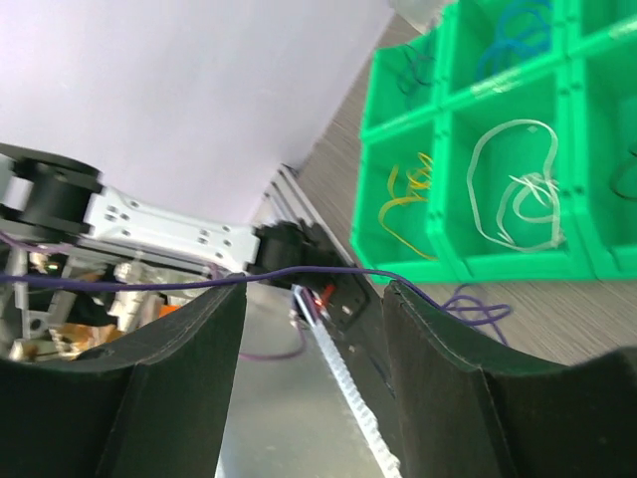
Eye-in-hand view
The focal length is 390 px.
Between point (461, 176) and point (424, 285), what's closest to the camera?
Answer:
Point (461, 176).
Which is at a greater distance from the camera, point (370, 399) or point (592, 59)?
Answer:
Point (370, 399).
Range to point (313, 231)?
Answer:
68.2 centimetres.
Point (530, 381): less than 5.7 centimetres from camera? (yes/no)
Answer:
Yes.
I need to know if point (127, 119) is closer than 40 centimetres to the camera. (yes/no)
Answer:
No.
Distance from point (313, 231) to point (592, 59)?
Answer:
46.0 centimetres.
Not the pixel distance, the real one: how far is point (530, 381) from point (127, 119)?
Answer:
73.9 centimetres.
